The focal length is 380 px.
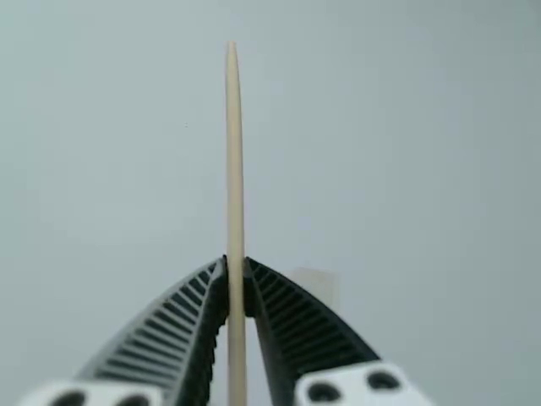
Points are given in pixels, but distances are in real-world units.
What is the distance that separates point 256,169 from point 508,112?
34.3cm

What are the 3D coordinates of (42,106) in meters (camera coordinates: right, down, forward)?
(-0.236, -0.103, 0.398)

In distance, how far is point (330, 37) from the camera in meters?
0.47

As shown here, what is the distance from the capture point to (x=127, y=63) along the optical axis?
1.383ft

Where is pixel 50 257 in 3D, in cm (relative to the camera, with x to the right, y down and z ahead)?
(-21.7, 5.1, 38.0)

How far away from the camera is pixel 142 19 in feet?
1.42

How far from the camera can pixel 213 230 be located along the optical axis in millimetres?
411

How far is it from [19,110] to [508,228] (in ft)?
1.88

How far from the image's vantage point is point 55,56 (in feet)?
1.34

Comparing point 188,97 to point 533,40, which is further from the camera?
point 533,40

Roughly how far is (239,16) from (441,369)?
1.540 feet

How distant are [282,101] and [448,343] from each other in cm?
33.9

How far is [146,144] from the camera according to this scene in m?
0.41

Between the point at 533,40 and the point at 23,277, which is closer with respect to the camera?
the point at 23,277

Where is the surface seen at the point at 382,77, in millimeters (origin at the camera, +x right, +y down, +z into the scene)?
(140, -160, 476)

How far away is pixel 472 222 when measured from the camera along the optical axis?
467 millimetres

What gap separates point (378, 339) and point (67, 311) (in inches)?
12.91

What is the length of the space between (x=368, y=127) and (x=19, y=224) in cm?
39.3

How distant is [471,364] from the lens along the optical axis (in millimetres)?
440

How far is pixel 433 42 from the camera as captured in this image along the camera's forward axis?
1.628ft
